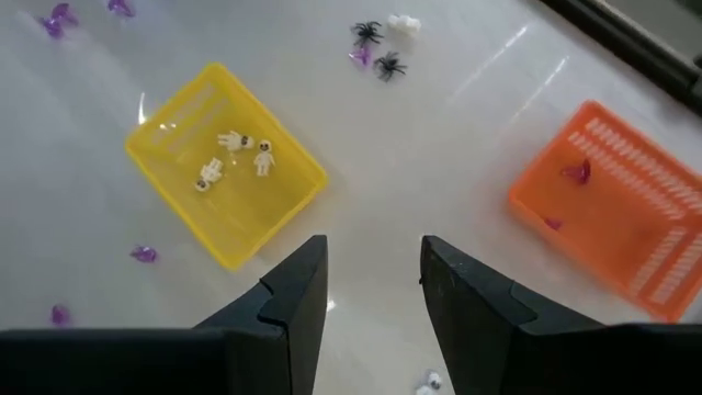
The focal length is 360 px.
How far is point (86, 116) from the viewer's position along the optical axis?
0.373 m

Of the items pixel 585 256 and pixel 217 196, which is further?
pixel 217 196

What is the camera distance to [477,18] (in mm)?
369

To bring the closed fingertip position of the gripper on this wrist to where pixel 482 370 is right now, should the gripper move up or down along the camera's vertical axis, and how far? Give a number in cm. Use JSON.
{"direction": "down", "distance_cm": 1.7}

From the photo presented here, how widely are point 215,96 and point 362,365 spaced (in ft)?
0.935

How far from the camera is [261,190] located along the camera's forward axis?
347mm

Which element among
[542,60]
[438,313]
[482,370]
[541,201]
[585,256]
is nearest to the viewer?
[482,370]

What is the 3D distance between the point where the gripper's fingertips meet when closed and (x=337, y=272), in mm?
234

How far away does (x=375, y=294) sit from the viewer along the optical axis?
13.04 inches

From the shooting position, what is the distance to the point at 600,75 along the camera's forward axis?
1.162ft

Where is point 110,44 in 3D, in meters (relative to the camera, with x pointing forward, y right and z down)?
(0.386, -0.261, -0.165)

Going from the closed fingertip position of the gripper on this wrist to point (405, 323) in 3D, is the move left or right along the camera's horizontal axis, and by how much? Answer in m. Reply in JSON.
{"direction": "right", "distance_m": 0.041}

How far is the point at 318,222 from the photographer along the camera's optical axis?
344 millimetres

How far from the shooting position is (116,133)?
0.369 metres

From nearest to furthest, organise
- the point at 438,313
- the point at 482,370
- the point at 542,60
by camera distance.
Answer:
the point at 482,370 < the point at 438,313 < the point at 542,60

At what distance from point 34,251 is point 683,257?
0.594 metres

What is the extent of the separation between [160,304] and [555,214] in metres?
0.383

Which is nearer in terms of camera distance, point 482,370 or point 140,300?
point 482,370

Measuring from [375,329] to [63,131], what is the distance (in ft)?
1.247

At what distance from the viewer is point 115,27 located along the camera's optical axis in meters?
0.389

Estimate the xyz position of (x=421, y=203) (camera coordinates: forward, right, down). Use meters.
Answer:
(0.342, 0.070, 0.007)

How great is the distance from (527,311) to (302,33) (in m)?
0.377

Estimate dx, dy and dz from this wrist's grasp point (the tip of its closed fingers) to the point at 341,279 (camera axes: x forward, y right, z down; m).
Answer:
(0.226, -0.017, 0.060)

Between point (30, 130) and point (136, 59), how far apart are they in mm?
133

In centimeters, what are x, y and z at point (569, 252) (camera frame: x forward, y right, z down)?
(30.5, 19.0, 4.9)

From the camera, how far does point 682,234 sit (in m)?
0.308

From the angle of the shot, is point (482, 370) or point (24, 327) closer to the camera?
point (482, 370)
